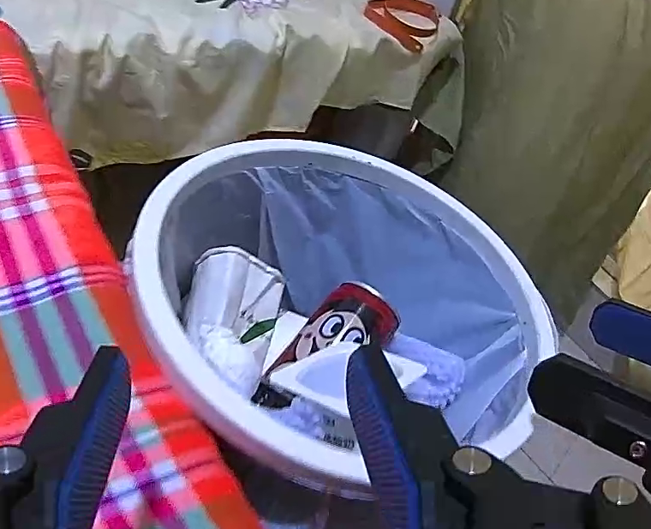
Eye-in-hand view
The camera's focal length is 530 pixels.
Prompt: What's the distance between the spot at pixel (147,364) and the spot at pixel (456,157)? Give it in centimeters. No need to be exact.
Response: 102 cm

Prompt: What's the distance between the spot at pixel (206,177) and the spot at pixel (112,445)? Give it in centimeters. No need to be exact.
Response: 23 cm

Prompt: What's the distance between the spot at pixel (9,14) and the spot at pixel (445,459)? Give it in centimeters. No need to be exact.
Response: 73 cm

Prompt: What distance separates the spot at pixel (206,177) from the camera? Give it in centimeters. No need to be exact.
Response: 31 cm

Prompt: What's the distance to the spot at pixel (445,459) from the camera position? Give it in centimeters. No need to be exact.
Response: 8 cm

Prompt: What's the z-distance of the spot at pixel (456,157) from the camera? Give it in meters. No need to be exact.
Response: 1.12 m

